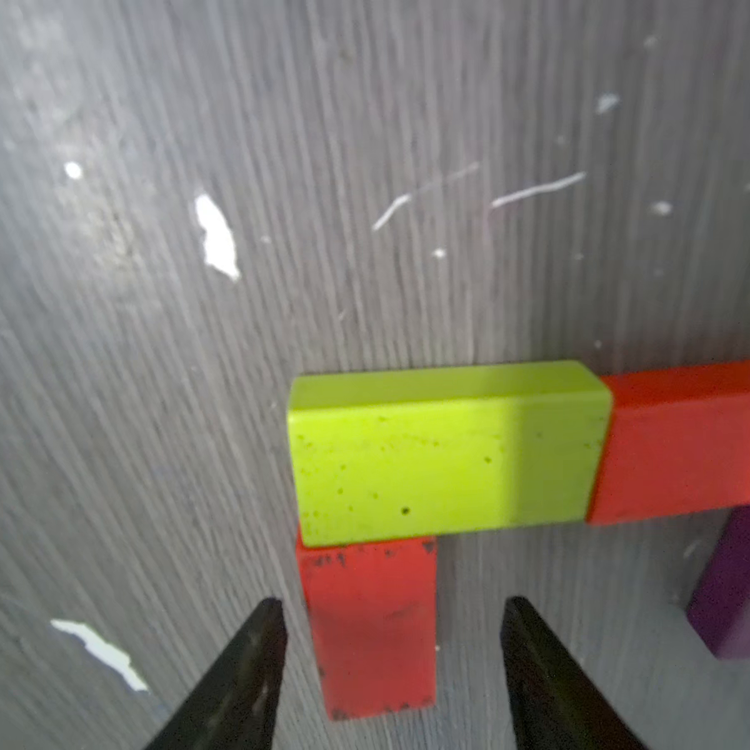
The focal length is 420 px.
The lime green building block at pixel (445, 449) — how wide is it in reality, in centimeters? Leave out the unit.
3.1
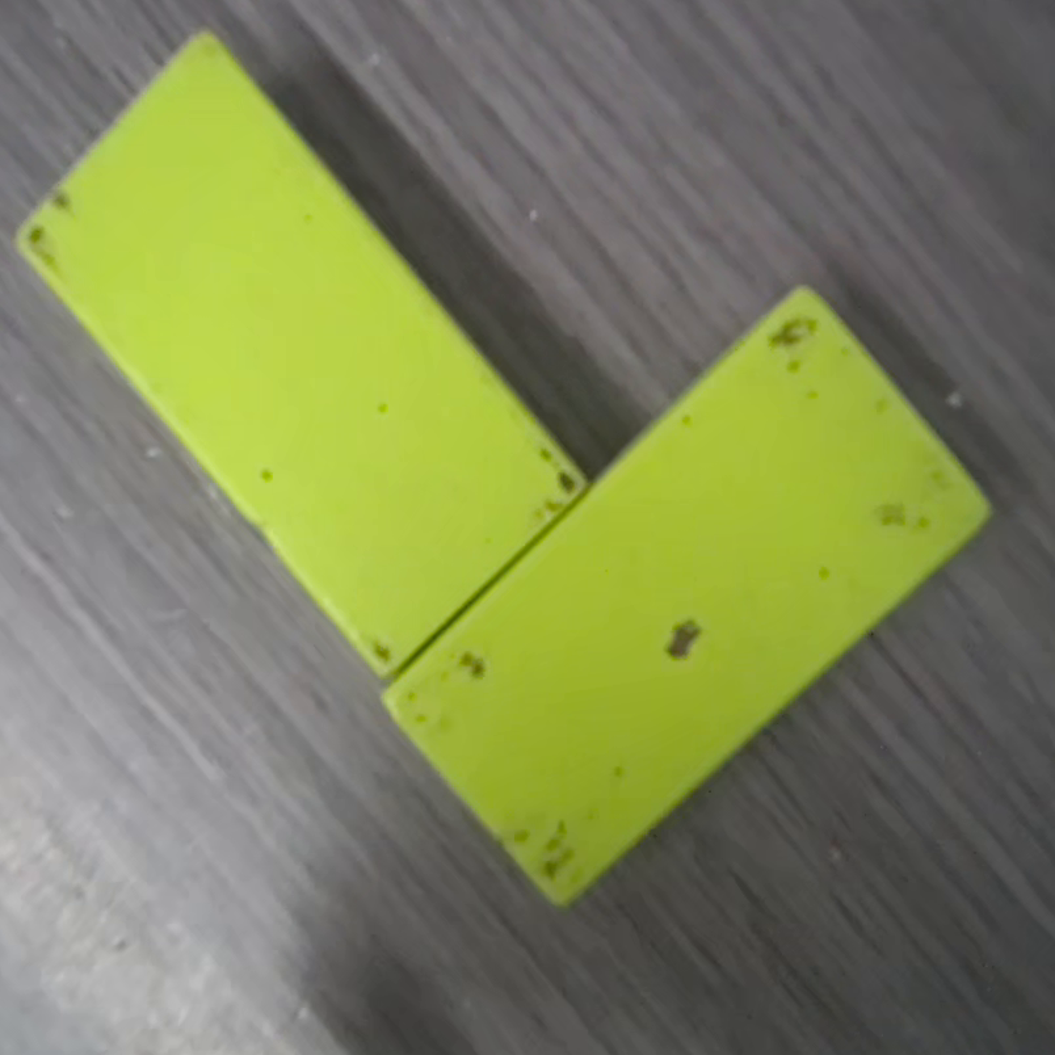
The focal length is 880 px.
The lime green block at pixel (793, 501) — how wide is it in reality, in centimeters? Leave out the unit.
2.9
